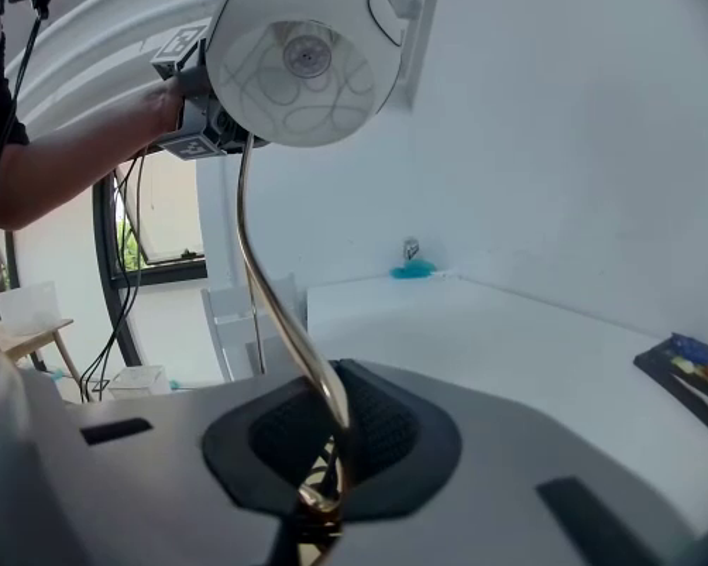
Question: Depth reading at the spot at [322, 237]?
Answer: About 88.5 cm

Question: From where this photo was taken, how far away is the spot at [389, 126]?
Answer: About 84.0 cm

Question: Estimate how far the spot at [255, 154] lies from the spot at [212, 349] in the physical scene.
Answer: About 113.0 cm

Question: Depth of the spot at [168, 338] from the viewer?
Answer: About 105.7 cm

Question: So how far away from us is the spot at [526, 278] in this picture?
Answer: About 51.1 cm

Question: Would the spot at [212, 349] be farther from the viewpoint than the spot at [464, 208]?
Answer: Yes

